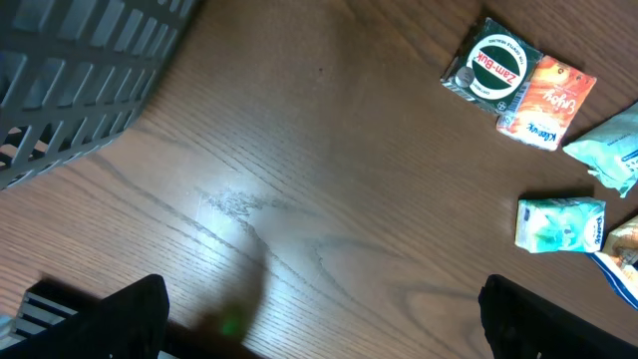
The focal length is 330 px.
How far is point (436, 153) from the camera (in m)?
0.327
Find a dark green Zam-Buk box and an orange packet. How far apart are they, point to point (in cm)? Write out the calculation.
Dark green Zam-Buk box: pixel (490, 69), depth: about 28.7 cm
Orange packet: pixel (536, 121), depth: about 29.4 cm
Offset in the image plane: about 6.4 cm
Depth offset = 29.4 - 28.7 = 0.7 cm
Total distance = sqrt(offset in the image plane^2 + depth offset^2) = sqrt(6.4^2 + 0.7^2) = 6.4 cm
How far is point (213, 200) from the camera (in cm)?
33.0
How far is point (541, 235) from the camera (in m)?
0.322
